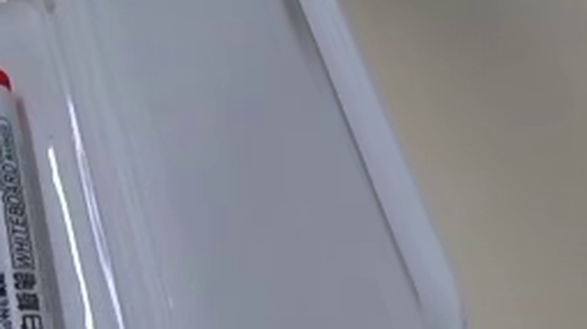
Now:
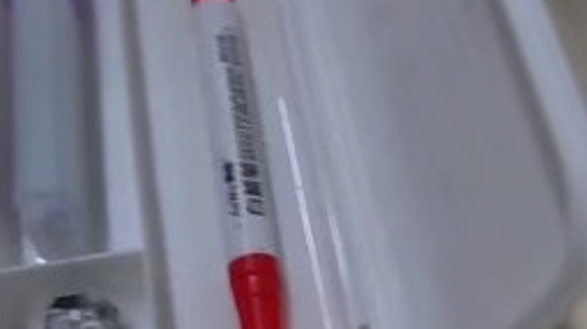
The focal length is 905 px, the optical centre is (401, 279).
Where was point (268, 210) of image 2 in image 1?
[49, 326]
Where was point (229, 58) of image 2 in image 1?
[1, 152]
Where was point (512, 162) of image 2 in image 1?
[282, 271]
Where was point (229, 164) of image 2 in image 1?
[0, 276]
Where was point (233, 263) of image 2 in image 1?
out of view
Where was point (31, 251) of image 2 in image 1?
out of view
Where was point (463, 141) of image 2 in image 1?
[238, 244]
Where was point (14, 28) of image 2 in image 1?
out of view
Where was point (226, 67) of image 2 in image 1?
out of view
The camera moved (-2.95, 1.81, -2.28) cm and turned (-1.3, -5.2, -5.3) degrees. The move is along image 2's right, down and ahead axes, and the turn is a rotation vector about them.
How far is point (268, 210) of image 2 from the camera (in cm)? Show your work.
Same point in image 1: (49, 326)
Lens distortion: small
Without the rotation = (49, 326) rotated by (1.3, 5.2, 5.3) degrees = (139, 276)
Disparity in x = 139 - 268 = -129 px
Pixels from centre = 139 - 401 = -262 px
Depth = (focal length * move right - pixels from centre * move ahead) / disparity = (905 * (-2.95) - (-262) * (-2.28)) / (-129) = (-2669.75 - 597.36) / (-129) = -3267.11 / (-129) = 25.3 cm
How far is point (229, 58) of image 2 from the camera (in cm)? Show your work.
Same point in image 1: (1, 152)
Lens distortion: small
Without the rotation = (1, 152) rotated by (1.3, 5.2, 5.3) degrees = (108, 104)
Disparity in x = 108 - 229 = -121 px
Pixels from centre = 108 - 401 = -293 px
Depth = (focal length * move right - pixels from centre * move ahead) / disparity = (905 * (-2.95) - (-293) * (-2.28)) / (-121) = (-2669.75 - 668.04) / (-121) = -3337.79 / (-121) = 27.6 cm
